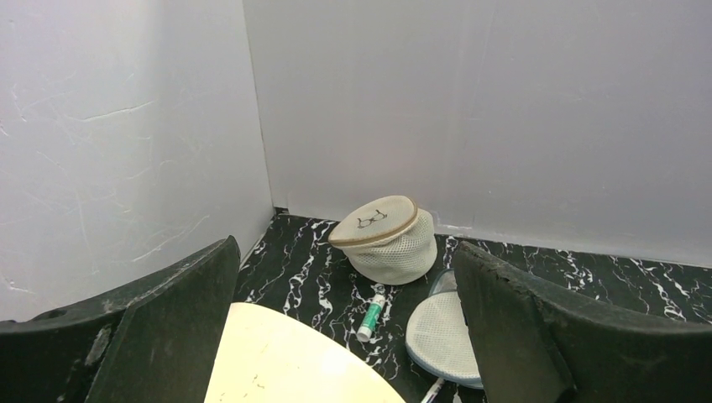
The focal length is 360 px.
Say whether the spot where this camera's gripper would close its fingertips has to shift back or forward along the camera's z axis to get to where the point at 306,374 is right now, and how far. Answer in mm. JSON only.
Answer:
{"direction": "forward", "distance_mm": 69}

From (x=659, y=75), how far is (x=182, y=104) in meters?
0.72

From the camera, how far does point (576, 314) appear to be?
0.242 feet

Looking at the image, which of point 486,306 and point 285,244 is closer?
point 486,306

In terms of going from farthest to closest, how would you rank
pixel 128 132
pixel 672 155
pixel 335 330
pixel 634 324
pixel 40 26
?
pixel 672 155, pixel 335 330, pixel 128 132, pixel 40 26, pixel 634 324

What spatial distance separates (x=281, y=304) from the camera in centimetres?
58.9

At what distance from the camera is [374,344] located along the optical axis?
521mm

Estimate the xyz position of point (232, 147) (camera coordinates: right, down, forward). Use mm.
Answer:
(-210, -104, 655)

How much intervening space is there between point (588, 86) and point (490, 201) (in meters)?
0.25

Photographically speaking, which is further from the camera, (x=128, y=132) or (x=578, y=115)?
(x=578, y=115)

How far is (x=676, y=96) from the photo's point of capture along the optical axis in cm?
55.8

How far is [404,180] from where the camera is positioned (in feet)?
2.43

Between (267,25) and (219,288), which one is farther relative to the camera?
(267,25)

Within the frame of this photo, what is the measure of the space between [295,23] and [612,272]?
2.348ft

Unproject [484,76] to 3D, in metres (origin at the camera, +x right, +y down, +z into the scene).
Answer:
(0.229, -0.217, 0.611)

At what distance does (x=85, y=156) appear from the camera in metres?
0.38

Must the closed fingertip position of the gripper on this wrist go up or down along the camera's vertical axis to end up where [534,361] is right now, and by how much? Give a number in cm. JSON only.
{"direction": "down", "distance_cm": 1.8}

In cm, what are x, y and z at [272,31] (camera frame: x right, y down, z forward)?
(-14.0, -31.4, 65.3)

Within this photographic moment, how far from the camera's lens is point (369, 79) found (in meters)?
0.66

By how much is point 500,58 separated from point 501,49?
14mm

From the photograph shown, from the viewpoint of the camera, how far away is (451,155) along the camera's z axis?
69.3 cm

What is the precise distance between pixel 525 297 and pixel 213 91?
0.59 metres

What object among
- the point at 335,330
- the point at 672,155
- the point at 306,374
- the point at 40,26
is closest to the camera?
the point at 306,374

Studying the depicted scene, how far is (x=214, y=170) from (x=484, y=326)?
0.57m

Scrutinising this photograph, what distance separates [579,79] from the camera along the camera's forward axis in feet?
1.90

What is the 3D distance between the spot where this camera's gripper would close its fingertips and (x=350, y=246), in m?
0.44

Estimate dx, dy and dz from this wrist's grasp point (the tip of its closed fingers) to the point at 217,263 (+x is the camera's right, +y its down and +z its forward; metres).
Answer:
(-0.044, 0.002, -0.023)
